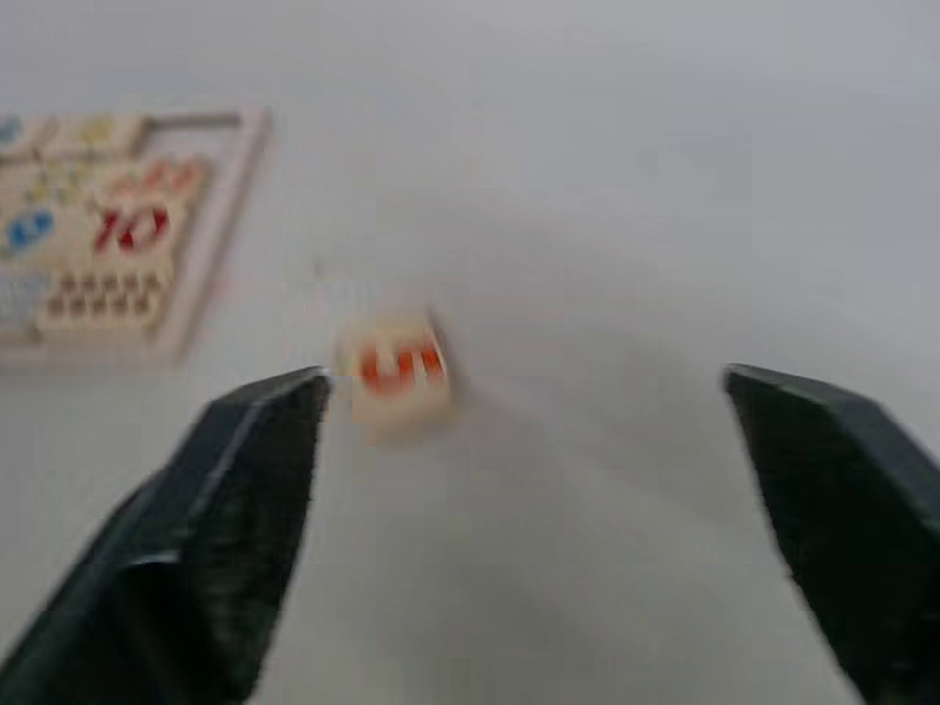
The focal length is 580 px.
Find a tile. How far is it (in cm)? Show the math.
Pixel: (392, 366)
Opposite edges: (351, 386), (443, 362)
Size in the image = √((443 − 351)² + (386 − 362)²) = 95 px
Real size ≈ 2.5 cm
Distance from the camera = focal length × real size / size in the image = 580 × 2.5 / 95 = 15.3 cm
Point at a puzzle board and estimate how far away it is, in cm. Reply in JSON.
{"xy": [115, 221], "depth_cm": 19.4}
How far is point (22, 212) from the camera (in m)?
0.199
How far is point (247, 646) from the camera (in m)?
0.067
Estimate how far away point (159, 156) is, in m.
0.218
